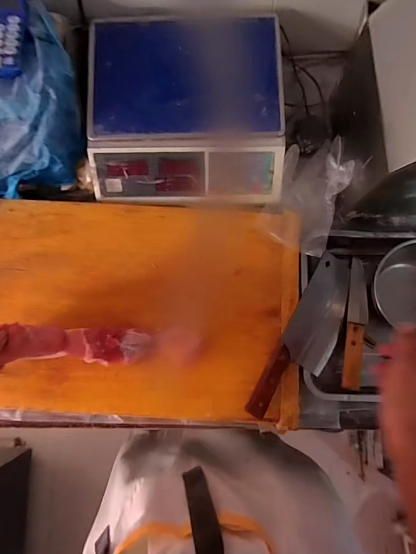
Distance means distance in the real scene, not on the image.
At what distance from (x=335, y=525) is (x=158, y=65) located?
764mm

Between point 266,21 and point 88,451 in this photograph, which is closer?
point 266,21

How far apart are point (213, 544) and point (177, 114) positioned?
1.973 ft

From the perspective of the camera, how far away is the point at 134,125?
23.97 inches

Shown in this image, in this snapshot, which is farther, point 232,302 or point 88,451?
point 88,451

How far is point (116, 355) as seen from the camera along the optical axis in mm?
571

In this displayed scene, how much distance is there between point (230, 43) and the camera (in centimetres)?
61.6

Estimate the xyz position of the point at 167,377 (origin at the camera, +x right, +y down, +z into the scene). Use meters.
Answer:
(-0.067, 0.165, 0.599)

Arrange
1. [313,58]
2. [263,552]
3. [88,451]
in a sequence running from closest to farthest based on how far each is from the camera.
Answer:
[263,552]
[313,58]
[88,451]

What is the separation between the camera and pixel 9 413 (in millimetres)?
626

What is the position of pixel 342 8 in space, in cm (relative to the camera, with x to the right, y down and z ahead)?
(27.3, -54.7, 74.3)

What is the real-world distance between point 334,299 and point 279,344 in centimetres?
14.3

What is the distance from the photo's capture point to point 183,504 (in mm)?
468

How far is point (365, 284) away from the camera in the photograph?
2.148 ft

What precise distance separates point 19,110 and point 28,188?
0.13 m

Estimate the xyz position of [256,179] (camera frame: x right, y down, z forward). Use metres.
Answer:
(0.084, -0.169, 0.630)

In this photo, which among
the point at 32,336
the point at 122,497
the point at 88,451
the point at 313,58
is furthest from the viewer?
the point at 88,451

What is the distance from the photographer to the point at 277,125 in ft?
1.96

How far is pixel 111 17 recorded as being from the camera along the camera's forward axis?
647mm

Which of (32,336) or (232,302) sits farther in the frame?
(232,302)

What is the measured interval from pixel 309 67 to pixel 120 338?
2.123 ft

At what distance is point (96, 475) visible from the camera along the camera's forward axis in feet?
4.15

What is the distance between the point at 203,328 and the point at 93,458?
939 mm
